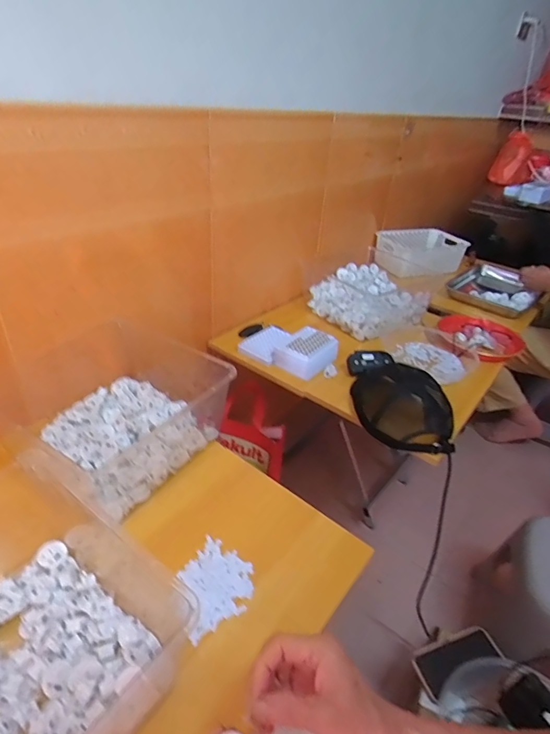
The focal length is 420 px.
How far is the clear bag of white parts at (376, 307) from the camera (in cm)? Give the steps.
Edges: (331, 275), (418, 324)
Real size ~ 29.1 cm
Size in the image = sqrt((418 - 331)**2 + (324 - 275)**2) = 100 px
Depth = focal length * real size / size in the image = 420 * 29.1 / 100 = 122.2 cm
